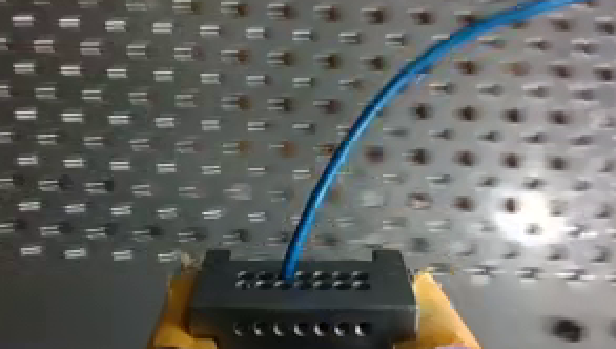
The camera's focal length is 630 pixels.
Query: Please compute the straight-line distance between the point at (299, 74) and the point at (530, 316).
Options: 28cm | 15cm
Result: 15cm
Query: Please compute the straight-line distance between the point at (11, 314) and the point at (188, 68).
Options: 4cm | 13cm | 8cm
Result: 13cm
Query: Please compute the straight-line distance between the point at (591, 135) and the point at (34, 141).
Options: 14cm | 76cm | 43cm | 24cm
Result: 24cm
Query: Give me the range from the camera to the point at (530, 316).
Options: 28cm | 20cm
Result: 28cm
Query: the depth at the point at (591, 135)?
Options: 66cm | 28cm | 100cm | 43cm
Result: 28cm
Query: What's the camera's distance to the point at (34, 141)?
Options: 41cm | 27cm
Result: 27cm
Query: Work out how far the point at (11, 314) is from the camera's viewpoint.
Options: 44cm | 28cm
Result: 28cm
